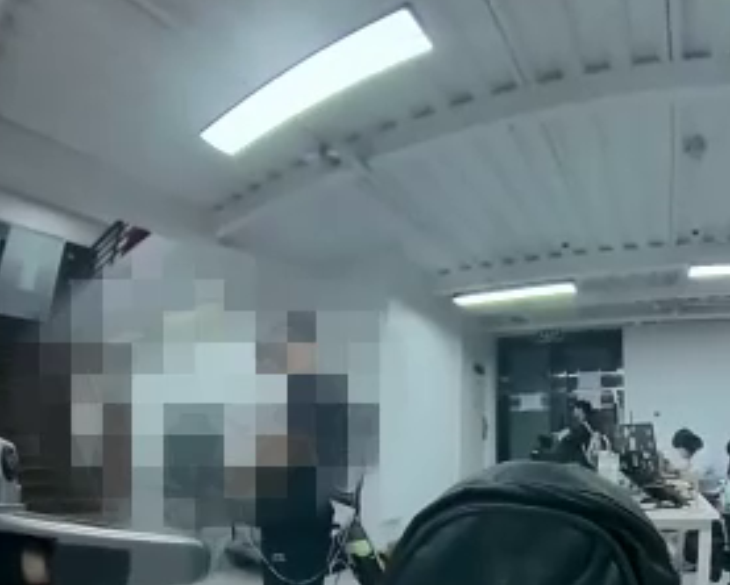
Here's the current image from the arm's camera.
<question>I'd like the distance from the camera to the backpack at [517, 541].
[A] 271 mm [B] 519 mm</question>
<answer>[A] 271 mm</answer>
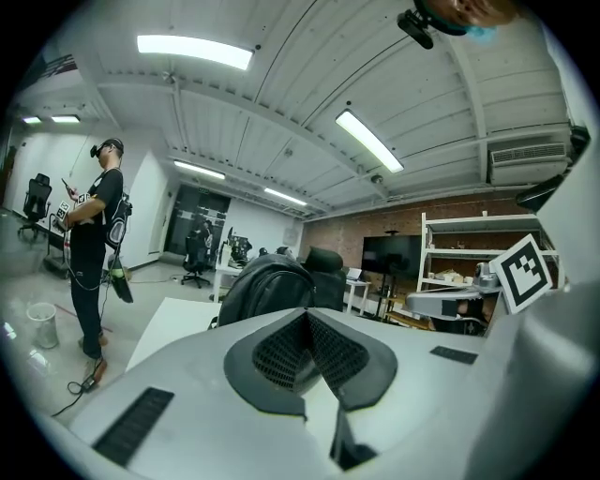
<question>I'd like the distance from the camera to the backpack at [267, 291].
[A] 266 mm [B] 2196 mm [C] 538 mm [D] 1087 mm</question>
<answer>[A] 266 mm</answer>
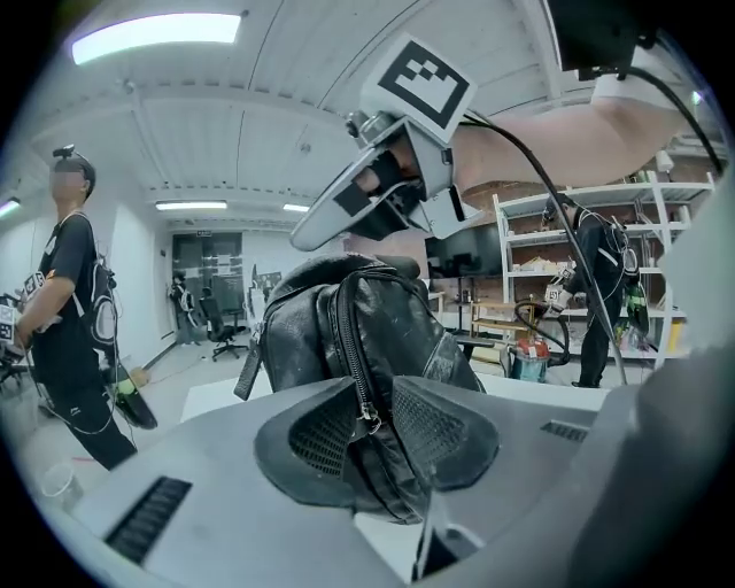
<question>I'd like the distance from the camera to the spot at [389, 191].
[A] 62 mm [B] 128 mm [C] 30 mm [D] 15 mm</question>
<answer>[B] 128 mm</answer>
